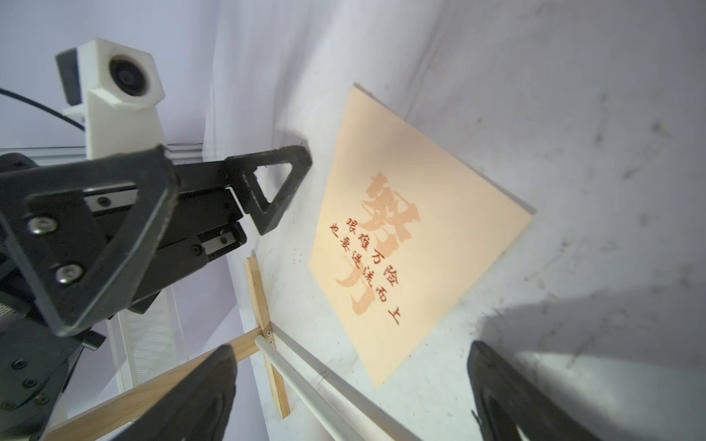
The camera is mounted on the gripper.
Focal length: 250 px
Looking through the camera, pixel [558, 152] is about seven centimetres away.
Of the pair pixel [198, 71] and pixel [450, 91], the one farther out is pixel [198, 71].
The z-distance from the camera to pixel [312, 25] is fifteen centimetres.
The depth at pixel [480, 303] is nine centimetres.
Measured from the camera, pixel [454, 130] is nine centimetres away.
